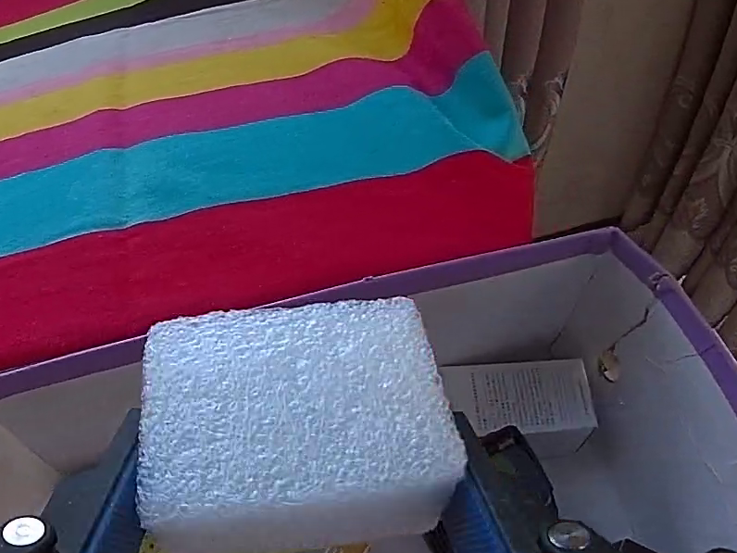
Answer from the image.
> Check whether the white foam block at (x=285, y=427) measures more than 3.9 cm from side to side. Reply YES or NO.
YES
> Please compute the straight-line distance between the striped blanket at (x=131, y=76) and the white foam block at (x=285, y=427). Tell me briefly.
About 31.3 cm apart.
